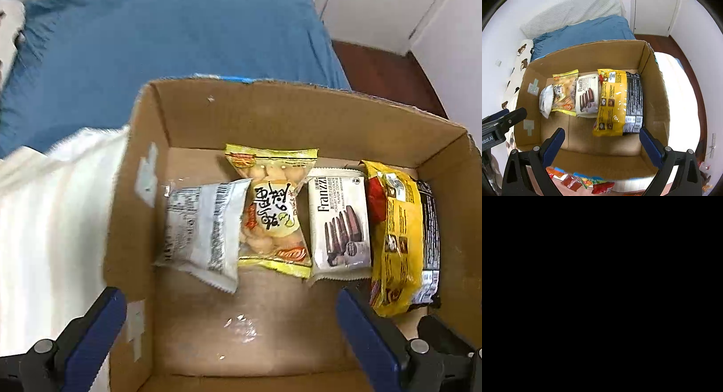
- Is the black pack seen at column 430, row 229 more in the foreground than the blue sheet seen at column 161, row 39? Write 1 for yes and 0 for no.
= 1
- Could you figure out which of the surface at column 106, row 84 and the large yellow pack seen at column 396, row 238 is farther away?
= surface at column 106, row 84
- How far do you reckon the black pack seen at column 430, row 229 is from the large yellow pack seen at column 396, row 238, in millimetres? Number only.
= 60
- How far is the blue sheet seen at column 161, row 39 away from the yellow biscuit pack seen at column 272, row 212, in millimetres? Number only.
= 883
